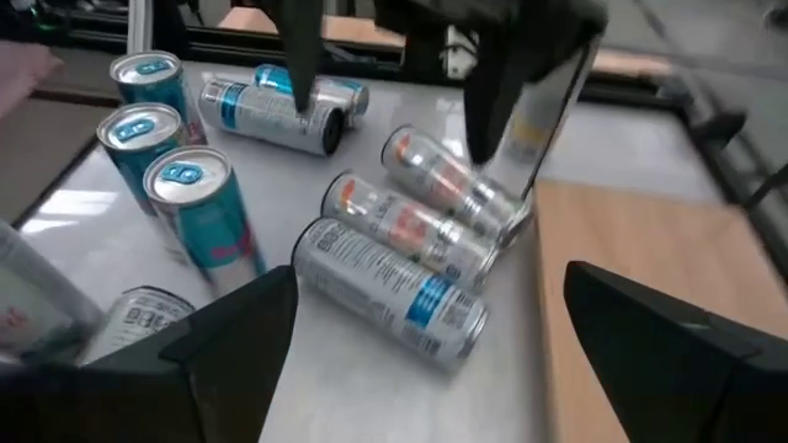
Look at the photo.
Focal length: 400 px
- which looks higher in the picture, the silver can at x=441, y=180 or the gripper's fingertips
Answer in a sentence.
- The silver can at x=441, y=180 is higher in the picture.
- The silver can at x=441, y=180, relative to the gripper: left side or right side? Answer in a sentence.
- The silver can at x=441, y=180 is positioned to the gripper's right.
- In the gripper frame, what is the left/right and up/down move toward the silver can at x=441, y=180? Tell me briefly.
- Go 3.5 cm right and 4.2 cm down.
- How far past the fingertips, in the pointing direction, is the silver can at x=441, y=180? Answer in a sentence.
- Measured along the approach axis, the fingertips are short of the silver can at x=441, y=180 by 27.4 cm.
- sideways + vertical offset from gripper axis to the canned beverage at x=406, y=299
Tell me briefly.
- It's 0.1 cm left and 10.0 cm down.
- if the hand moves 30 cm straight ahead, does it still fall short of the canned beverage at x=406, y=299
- no
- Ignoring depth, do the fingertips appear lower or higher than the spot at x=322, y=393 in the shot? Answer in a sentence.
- The fingertips are higher in the shot.
